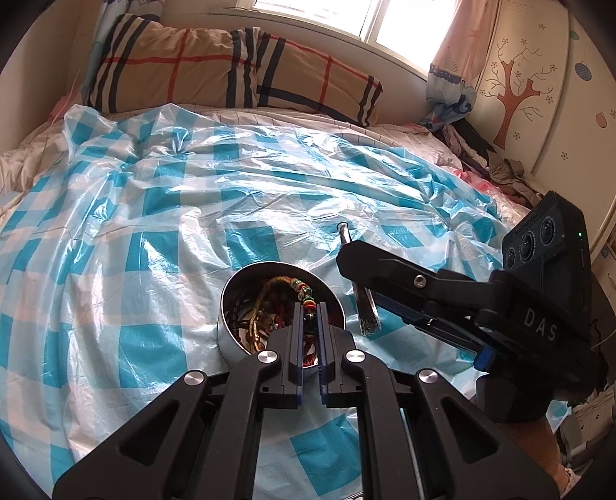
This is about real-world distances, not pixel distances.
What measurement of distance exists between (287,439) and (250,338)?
8.5cm

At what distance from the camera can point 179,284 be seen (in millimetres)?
197

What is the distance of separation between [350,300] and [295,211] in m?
0.143

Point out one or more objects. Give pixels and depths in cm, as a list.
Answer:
- pillow (231, 65): 59.3 cm
- tin (246, 307): 19.4 cm

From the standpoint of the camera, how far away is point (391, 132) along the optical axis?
37.92 inches

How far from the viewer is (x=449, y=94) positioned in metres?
0.921

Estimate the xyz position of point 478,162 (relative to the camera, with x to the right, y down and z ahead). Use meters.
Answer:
(0.919, -0.468, 0.954)

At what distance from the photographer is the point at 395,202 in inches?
17.33

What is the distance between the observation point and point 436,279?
0.267 feet

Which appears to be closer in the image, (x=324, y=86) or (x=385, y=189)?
(x=385, y=189)

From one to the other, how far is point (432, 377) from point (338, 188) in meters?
0.393

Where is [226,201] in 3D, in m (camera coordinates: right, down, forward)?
(-0.105, -0.064, 0.295)

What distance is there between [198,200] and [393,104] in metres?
1.165

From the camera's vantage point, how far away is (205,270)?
0.218m

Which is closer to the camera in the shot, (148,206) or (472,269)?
(148,206)

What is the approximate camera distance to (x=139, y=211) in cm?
25.6

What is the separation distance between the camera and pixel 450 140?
41.04 inches

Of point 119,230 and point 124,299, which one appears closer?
point 124,299
